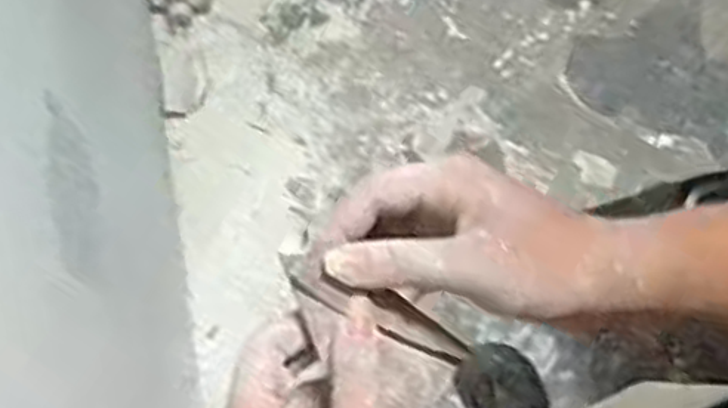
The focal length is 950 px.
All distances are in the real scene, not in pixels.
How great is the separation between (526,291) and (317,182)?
113.3 cm

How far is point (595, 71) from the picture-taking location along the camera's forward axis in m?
1.565

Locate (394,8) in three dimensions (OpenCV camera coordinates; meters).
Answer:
(0.051, -0.328, 1.583)

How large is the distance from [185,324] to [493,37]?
67.8 centimetres

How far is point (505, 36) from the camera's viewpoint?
1.568m

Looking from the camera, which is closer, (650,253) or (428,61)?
(650,253)

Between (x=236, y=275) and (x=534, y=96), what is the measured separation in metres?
0.562

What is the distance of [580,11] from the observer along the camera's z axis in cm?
157.9

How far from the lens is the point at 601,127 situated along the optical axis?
154.7cm

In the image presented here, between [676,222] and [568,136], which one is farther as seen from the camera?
[568,136]

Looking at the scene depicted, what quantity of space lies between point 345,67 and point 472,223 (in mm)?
1173

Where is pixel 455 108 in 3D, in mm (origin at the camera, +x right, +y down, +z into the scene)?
(148, -156, 1548)

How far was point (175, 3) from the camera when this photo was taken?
1.541 meters

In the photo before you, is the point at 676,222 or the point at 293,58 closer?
the point at 676,222

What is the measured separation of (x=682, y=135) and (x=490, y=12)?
375mm

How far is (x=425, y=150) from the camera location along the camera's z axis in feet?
5.055

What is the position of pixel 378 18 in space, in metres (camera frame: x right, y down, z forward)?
(0.023, -0.310, 1.579)

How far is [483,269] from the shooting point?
407 millimetres

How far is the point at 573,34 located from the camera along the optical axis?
1.572 meters

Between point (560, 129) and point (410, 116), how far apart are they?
0.243m

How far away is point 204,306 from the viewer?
4.763 feet
